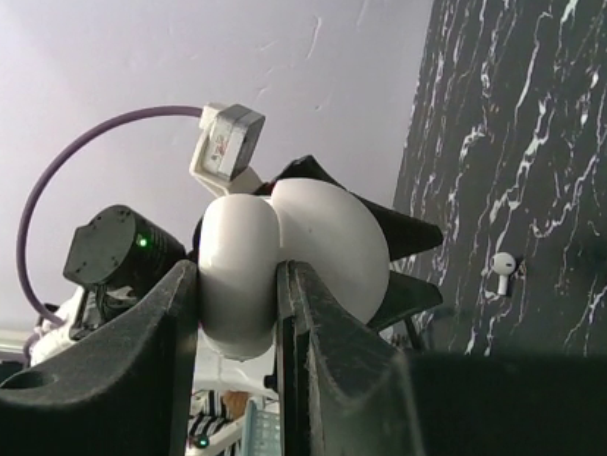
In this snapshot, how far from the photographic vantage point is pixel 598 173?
320mm

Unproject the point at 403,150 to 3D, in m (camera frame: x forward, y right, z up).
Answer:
(0.806, 0.139, 0.108)

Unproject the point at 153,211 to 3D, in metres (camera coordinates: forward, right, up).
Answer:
(0.870, -0.230, 0.025)

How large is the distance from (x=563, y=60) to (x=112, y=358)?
36.9 centimetres

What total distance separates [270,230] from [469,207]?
1.338 ft

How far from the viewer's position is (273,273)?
140 mm

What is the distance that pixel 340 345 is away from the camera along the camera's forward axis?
89 mm

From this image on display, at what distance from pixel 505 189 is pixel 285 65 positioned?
1.395 feet

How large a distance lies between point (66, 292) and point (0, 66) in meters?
0.369

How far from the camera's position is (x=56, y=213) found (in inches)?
34.37

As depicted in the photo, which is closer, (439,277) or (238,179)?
(238,179)

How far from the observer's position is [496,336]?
0.433 m

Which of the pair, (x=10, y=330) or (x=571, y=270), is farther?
(x=10, y=330)

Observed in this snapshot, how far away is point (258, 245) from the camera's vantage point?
0.138 meters

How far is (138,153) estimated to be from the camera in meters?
0.830

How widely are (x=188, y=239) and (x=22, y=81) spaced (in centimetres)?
33.0

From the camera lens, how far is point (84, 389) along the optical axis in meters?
0.065

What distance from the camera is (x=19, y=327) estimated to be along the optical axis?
96.4 centimetres

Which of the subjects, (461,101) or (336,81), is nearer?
(461,101)

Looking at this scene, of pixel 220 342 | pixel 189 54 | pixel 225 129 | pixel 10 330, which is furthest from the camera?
pixel 10 330

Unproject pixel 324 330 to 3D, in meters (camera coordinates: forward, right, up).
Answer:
(0.095, 0.003, -0.017)

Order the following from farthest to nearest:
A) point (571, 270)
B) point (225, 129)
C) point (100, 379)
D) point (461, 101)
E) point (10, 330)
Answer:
point (10, 330) > point (461, 101) > point (225, 129) > point (571, 270) > point (100, 379)

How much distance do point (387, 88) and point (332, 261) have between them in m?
0.678
